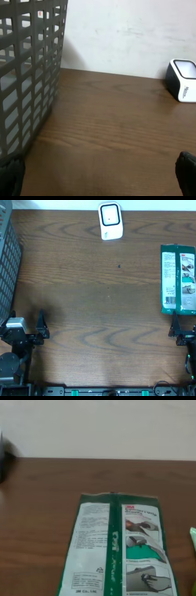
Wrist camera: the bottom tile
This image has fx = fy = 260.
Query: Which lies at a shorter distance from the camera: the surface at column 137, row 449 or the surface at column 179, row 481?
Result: surface at column 179, row 481
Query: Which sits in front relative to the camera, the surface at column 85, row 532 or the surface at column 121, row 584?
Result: surface at column 121, row 584
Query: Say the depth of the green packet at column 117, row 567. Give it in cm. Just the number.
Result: 30.1
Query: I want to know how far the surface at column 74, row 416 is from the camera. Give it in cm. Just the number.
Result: 57.0
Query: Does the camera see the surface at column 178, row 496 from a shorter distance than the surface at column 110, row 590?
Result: no
